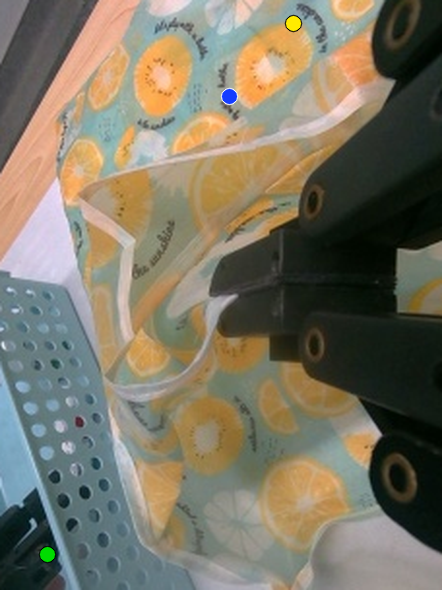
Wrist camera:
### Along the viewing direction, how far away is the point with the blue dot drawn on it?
About 261 mm

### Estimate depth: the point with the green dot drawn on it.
About 234 mm

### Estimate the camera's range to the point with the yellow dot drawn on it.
About 241 mm

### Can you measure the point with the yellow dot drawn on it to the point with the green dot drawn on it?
About 330 mm

